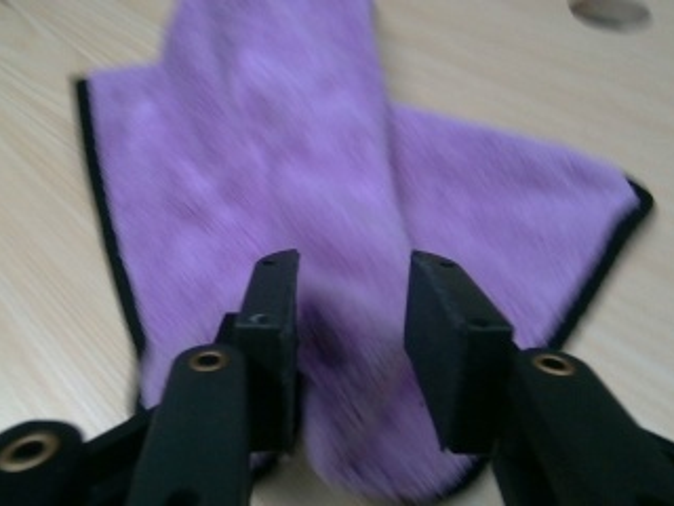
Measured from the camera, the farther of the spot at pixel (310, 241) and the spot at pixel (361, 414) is the spot at pixel (310, 241).
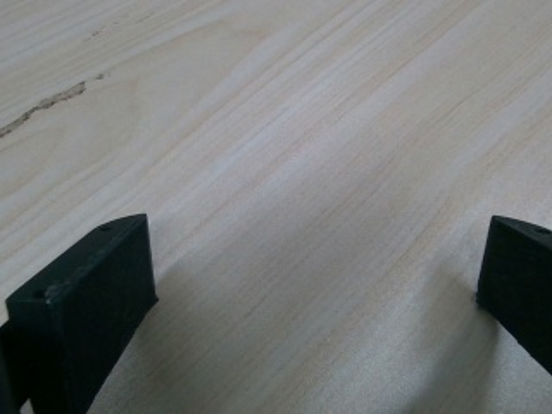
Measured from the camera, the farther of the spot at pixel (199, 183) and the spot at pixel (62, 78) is the spot at pixel (62, 78).
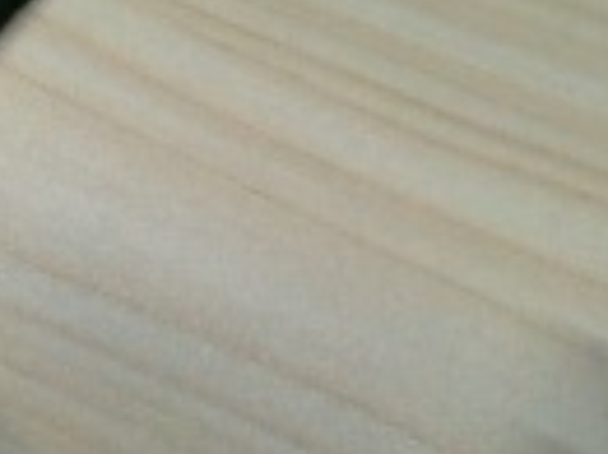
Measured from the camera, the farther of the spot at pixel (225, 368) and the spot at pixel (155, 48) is the spot at pixel (155, 48).
